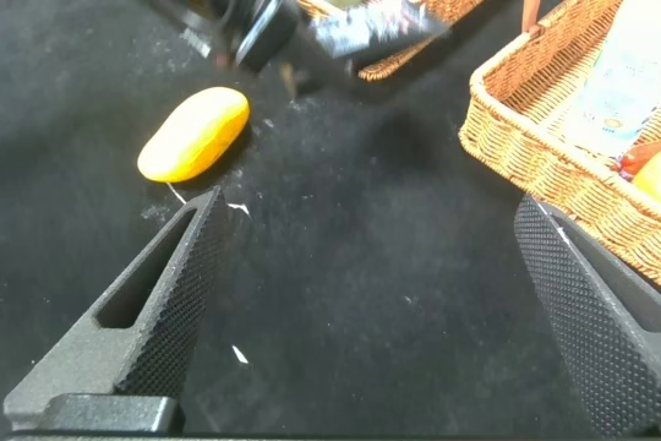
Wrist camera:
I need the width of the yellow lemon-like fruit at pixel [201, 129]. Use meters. 0.060 meters
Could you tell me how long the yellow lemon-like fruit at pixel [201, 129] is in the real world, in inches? 4.6 inches
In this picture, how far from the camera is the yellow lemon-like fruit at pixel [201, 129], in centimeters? 36.9 centimeters
